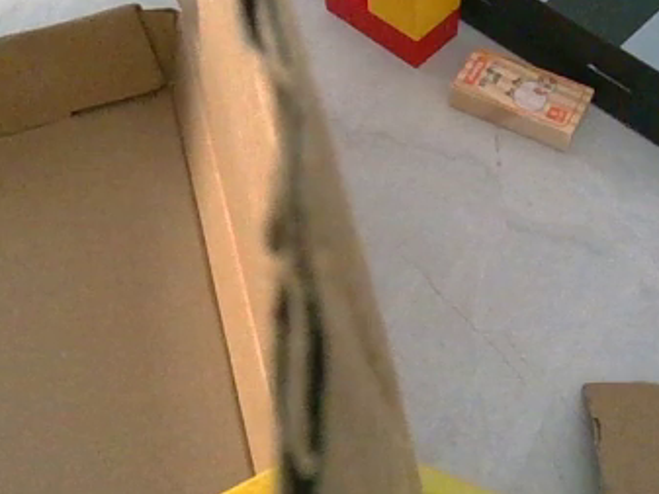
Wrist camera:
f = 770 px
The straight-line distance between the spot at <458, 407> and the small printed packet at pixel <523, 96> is 14.4cm.
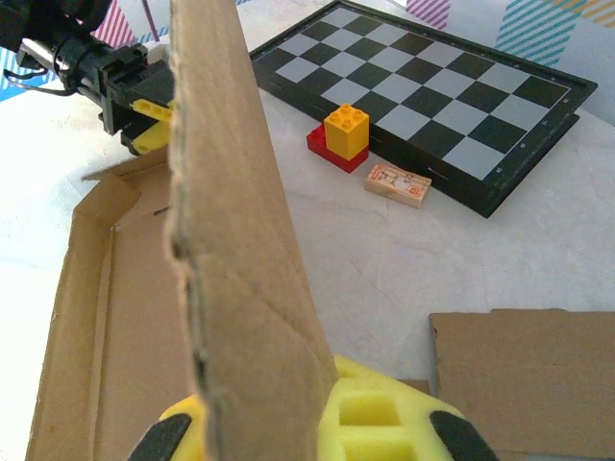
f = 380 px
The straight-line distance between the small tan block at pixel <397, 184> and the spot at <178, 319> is 23.8cm.
